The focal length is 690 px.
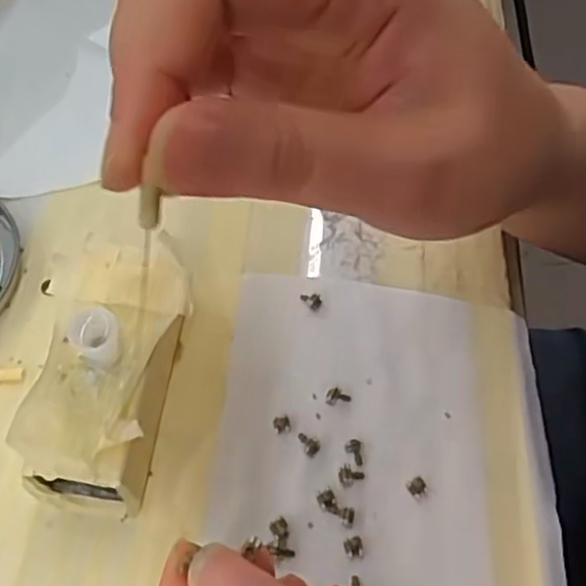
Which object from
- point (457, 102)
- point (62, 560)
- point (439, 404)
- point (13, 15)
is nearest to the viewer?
point (457, 102)

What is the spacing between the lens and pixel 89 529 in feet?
0.74

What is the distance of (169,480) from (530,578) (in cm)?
11.5

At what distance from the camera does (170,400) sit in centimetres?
24.7

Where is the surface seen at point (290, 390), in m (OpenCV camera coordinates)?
(-0.001, 0.033, 0.249)

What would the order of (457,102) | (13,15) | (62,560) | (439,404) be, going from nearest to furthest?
(457,102) < (62,560) < (439,404) < (13,15)

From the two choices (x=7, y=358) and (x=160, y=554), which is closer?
(x=160, y=554)

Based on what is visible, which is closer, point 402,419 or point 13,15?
point 402,419

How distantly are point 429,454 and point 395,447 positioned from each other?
0.01 m

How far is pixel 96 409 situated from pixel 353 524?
0.09 metres

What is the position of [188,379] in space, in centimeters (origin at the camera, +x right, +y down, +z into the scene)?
(-3.8, 3.0, 25.1)

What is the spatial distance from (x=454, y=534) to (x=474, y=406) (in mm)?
41

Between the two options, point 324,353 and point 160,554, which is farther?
point 324,353

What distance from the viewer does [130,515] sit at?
0.23 meters

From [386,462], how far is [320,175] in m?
0.13

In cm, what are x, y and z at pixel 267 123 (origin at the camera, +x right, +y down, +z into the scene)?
(-0.5, -3.2, 12.7)

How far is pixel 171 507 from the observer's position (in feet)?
0.76

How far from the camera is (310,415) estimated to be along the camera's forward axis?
24.5 centimetres

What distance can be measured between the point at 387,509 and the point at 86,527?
95 millimetres

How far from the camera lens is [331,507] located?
0.751ft

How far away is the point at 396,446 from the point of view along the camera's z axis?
0.24 meters

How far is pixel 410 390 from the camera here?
248 mm

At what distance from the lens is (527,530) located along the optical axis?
0.23 metres
